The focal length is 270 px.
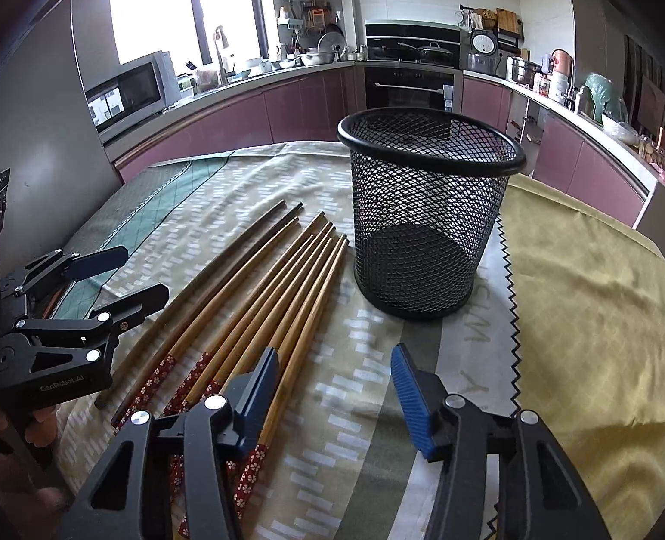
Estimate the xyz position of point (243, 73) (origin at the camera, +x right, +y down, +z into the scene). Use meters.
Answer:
(-0.582, -1.311, 1.320)

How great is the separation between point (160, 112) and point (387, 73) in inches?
74.13

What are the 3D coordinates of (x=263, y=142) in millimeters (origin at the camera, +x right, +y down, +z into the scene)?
(-303, -569, 1050)

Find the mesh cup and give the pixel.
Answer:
[431, 213]

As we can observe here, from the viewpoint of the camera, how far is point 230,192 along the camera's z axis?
0.270 meters

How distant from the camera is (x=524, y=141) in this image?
3.799 feet

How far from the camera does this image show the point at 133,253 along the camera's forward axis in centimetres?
22.6

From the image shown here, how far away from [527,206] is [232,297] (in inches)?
11.27

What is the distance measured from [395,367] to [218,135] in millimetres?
959

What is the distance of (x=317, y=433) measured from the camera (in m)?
0.108

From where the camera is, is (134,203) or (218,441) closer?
(218,441)

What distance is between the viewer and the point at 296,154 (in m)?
0.309

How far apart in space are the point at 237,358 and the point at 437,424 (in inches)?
4.34

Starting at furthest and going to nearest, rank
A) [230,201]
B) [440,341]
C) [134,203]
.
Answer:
[134,203] > [230,201] > [440,341]

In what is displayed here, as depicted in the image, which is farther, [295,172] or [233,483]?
[295,172]

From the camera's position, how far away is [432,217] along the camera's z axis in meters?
0.099

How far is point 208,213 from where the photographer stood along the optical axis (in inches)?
9.77

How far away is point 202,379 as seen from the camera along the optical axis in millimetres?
124
